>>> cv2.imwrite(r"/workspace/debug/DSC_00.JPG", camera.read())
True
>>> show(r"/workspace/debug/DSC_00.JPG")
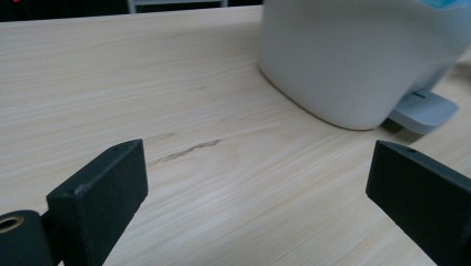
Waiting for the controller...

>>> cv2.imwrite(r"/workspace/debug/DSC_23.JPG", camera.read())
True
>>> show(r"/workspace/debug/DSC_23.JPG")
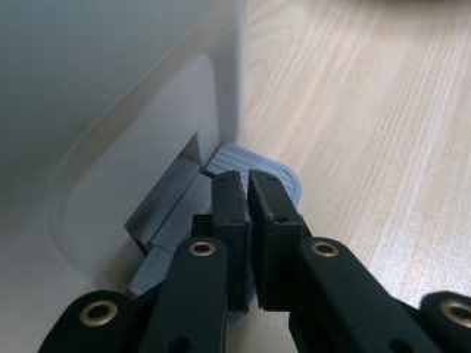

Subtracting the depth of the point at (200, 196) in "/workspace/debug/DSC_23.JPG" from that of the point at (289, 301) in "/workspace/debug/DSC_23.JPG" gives -1.3 inches.
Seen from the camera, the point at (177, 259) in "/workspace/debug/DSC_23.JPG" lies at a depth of 2.5 inches.
